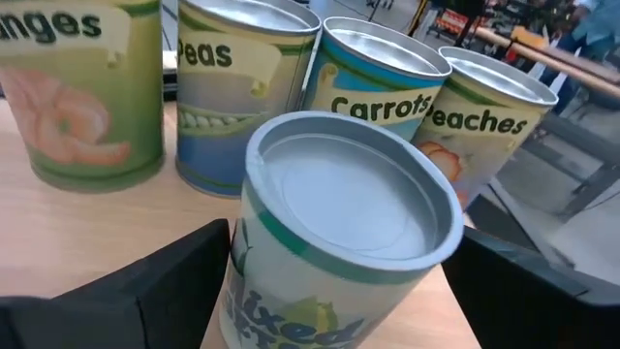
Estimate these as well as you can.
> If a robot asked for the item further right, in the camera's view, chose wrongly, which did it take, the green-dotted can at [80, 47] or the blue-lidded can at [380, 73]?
the green-dotted can
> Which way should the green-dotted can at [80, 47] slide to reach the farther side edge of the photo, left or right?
right
